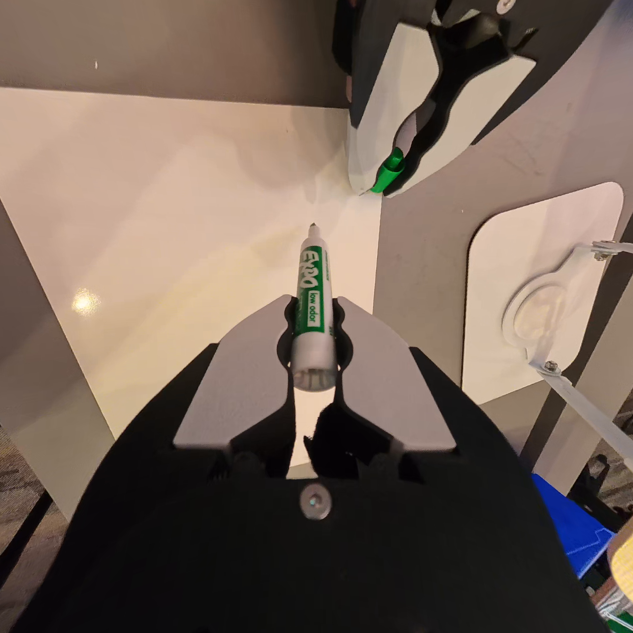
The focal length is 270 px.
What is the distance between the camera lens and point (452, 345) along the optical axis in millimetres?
281

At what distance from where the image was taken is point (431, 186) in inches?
8.09

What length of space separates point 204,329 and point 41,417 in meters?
0.14

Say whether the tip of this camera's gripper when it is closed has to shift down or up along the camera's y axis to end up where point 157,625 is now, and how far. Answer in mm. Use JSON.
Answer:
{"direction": "down", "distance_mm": 51}

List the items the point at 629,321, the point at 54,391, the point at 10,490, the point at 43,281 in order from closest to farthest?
the point at 43,281
the point at 54,391
the point at 629,321
the point at 10,490

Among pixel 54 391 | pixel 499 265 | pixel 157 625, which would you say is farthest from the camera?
pixel 499 265

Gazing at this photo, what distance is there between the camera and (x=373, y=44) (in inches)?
4.05

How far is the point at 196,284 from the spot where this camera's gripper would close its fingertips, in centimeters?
9.7

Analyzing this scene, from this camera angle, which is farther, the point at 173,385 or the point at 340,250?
the point at 340,250

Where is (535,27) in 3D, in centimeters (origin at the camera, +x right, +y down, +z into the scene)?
(8.4, -11.0, 10.1)

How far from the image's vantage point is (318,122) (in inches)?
6.67

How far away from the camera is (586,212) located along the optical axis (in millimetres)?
250

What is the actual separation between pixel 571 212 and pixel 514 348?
145 millimetres

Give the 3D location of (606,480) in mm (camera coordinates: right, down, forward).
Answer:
(2763, 1565, 2534)

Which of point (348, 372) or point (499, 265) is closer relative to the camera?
point (348, 372)

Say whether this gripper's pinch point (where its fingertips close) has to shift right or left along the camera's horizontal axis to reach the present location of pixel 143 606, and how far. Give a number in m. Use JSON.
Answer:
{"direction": "left", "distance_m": 0.024}

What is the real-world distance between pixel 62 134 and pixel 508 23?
21.4cm

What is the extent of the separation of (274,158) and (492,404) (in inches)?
14.66

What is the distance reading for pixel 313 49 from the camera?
0.15 metres

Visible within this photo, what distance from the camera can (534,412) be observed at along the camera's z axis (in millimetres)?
375

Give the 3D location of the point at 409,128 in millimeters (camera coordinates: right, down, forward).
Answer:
(65, -132, 186)

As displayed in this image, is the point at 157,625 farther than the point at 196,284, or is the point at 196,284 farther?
the point at 196,284

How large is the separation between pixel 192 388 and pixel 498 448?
81 millimetres

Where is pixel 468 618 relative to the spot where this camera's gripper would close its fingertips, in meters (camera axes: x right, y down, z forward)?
(0.022, 0.051, -0.107)

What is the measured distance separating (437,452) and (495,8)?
148 millimetres

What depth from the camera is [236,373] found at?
8.2 cm

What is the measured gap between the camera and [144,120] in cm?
14.8
